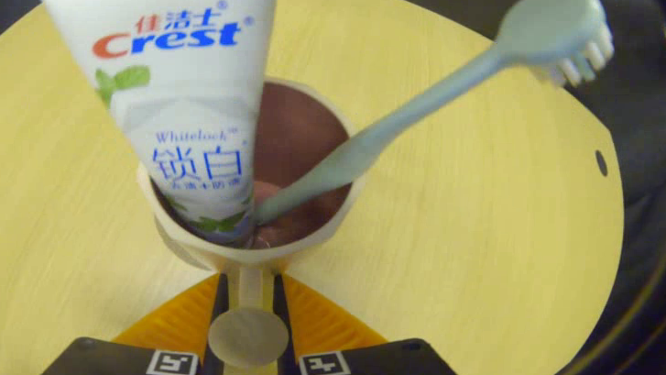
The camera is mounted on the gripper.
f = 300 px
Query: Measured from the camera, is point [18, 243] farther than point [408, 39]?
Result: No.
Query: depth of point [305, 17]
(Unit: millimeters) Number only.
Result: 379
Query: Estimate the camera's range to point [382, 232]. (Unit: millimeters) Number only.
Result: 250
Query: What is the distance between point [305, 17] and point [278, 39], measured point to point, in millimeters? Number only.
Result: 74
